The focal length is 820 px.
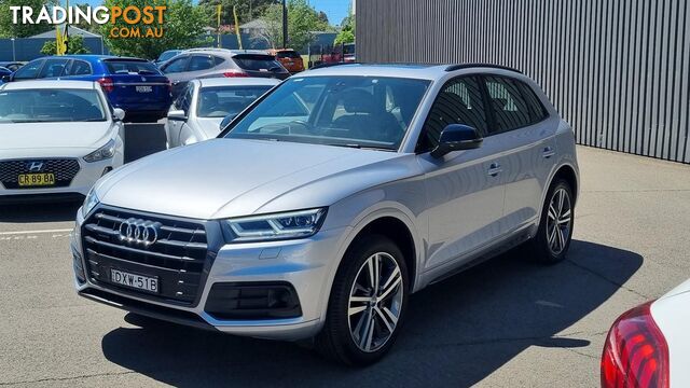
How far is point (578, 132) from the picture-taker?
1551 cm

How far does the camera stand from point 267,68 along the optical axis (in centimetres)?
2022

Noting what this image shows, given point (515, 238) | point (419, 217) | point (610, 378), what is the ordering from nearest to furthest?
point (610, 378) → point (419, 217) → point (515, 238)

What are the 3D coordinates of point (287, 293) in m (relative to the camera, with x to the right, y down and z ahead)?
(-0.30, 0.51, 4.21)

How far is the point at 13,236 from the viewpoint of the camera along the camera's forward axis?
816 cm

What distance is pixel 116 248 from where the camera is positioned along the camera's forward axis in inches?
177

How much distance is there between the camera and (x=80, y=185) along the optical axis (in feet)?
29.7

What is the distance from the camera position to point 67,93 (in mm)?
10922

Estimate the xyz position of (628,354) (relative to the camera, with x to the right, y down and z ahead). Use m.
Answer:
(0.73, 0.41, 2.12)

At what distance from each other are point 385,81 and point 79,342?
2702mm

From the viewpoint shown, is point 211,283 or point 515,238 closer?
point 211,283

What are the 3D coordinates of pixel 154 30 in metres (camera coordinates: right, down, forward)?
(-10.48, -8.99, 45.16)

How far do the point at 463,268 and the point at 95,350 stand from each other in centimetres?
247

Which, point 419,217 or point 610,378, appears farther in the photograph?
point 419,217

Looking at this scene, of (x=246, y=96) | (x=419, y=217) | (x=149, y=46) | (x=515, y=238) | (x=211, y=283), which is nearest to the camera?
(x=211, y=283)

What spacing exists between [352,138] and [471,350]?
1.57m

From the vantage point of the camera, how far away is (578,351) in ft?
16.5

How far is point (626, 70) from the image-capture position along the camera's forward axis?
45.9 feet

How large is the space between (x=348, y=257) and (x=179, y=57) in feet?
58.9

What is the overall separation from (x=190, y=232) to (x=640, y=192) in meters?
8.02

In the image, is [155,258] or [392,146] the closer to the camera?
[155,258]

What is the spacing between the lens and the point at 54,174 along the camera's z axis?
29.4 ft

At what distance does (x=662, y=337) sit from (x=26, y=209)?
8.82 m
